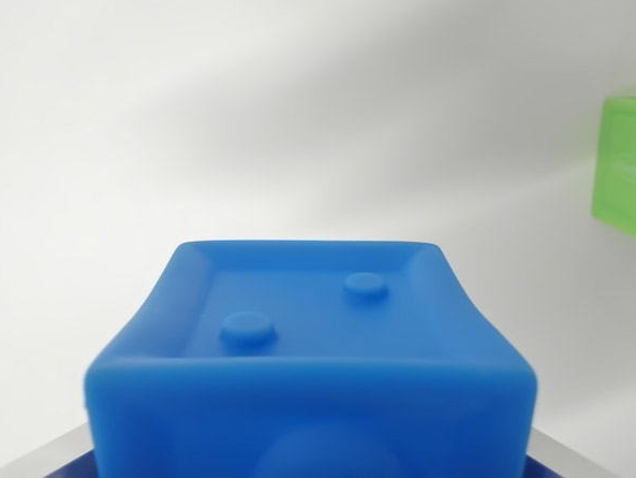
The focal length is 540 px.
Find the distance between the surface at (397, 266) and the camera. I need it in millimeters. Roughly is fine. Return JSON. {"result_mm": 109}
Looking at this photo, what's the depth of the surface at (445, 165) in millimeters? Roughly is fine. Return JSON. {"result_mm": 251}
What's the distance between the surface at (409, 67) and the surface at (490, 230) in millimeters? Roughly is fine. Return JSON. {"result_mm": 85}
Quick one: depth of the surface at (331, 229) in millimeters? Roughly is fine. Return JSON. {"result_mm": 261}
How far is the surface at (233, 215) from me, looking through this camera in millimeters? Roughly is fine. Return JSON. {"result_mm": 259}
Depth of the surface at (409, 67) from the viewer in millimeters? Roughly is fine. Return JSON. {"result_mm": 239}
